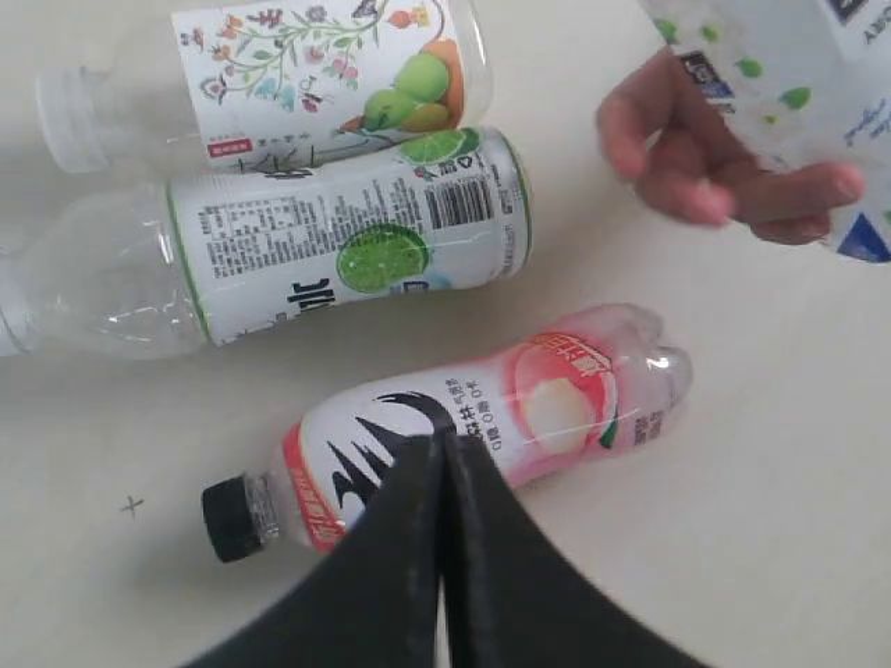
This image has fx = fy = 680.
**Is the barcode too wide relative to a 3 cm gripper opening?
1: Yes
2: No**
2: No

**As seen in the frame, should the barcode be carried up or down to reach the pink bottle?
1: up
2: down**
2: down

